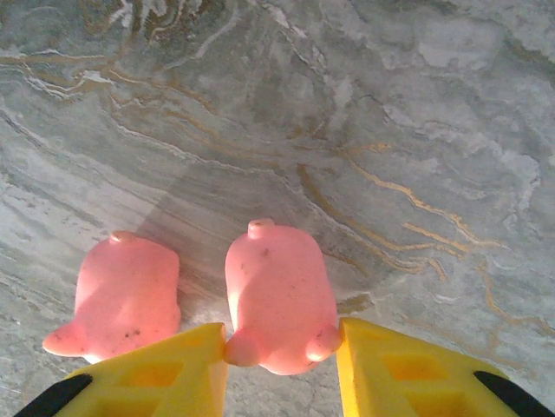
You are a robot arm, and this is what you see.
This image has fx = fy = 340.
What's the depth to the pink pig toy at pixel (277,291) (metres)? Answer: 0.080 m
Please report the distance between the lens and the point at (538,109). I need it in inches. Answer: 4.1 in
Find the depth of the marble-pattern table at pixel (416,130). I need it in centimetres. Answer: 10.8 cm
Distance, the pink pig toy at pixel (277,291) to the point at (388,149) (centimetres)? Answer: 6.0 cm
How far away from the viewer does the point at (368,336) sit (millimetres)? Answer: 80 mm
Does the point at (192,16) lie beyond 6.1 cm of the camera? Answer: Yep
